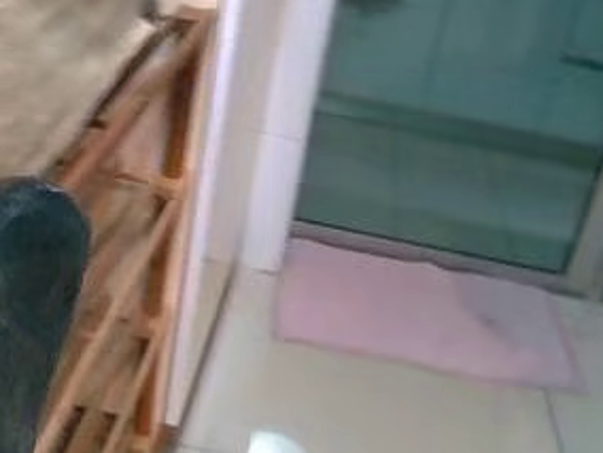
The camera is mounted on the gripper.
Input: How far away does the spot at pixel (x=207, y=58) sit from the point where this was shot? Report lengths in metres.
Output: 0.847 m.
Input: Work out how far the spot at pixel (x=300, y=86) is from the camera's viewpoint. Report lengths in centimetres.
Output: 129.4 cm.
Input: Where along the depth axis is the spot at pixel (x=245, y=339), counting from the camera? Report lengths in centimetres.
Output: 128.0 cm.
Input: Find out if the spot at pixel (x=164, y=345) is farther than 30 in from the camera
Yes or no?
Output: Yes.
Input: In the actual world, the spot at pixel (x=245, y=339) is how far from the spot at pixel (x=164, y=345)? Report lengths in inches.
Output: 11.9 in.
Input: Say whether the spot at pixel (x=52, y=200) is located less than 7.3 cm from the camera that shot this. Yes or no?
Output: No.
